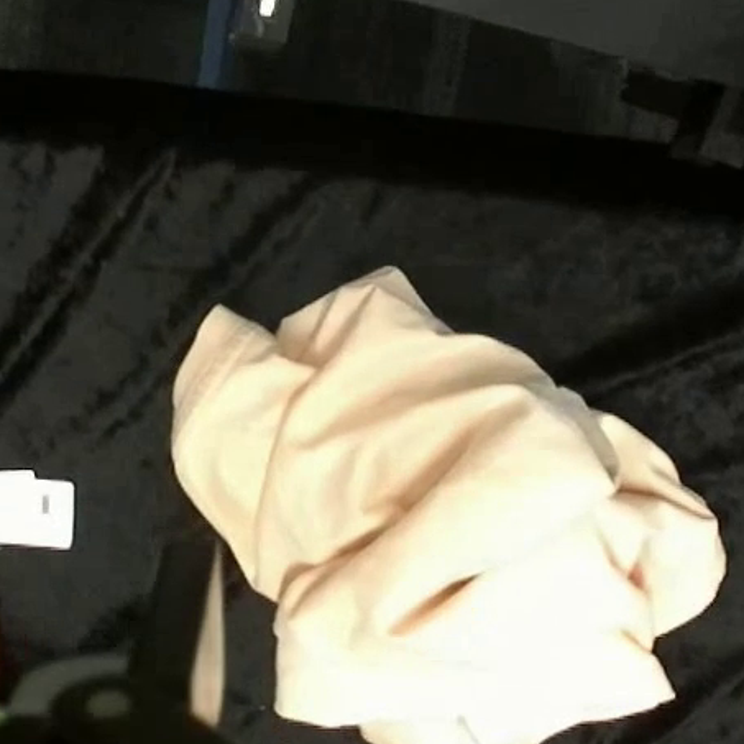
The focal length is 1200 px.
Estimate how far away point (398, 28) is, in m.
1.159
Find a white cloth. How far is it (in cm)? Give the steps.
Pixel: (478, 544)
Endpoints: (294, 718), (535, 365)
Span in the image = √((535 - 294)² + (718 - 365)²) = 427 px
Actual span ≈ 18.2 cm
Distance = focal length × actual span / span in the image = 1200 × 18.2 / 427 = 51.1 cm
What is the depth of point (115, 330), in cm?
52.5
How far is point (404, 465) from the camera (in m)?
0.469
